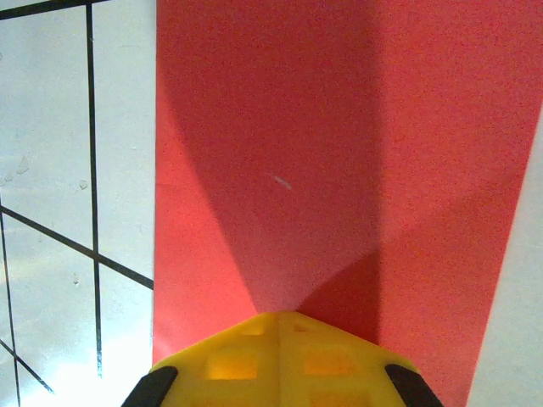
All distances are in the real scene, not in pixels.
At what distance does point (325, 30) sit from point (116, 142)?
0.086 m

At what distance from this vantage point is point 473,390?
2.74 inches

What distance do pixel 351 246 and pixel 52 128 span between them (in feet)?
0.466

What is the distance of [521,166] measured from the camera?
0.059m

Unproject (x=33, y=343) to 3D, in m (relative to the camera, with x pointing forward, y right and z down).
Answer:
(0.199, -0.142, 0.082)

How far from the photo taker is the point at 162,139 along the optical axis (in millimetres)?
110

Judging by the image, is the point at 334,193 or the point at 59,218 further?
the point at 59,218

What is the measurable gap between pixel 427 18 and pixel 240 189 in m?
0.059

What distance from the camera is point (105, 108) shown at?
0.407ft

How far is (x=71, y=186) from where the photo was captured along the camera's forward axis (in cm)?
14.6

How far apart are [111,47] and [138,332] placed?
109 millimetres

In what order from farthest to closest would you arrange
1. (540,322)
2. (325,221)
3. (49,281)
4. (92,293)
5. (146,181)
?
(49,281) → (92,293) → (146,181) → (325,221) → (540,322)

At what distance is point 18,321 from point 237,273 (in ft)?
0.618

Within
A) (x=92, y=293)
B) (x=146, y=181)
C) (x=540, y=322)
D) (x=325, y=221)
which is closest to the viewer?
(x=540, y=322)

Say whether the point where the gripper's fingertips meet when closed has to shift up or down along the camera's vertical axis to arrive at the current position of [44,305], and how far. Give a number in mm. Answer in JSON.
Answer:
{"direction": "down", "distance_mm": 19}

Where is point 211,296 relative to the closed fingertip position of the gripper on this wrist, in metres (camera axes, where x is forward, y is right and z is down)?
(0.015, -0.021, -0.006)

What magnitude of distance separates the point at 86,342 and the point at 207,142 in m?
0.126

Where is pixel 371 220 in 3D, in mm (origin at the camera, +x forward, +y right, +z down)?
(76, 23, 3)

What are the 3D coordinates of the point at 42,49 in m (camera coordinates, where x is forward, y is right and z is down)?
(0.142, -0.098, -0.067)

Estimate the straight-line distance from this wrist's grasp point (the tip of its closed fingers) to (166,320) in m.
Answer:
0.051

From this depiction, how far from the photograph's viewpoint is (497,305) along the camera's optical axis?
6.5 centimetres

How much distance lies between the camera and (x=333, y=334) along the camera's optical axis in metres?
0.075

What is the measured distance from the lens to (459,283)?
0.068m

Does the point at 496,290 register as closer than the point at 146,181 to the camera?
Yes

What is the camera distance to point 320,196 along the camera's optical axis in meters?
0.082

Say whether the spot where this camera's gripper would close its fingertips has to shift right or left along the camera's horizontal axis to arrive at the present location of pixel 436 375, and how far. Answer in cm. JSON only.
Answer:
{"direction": "right", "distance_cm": 3.4}

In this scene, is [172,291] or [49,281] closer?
[172,291]
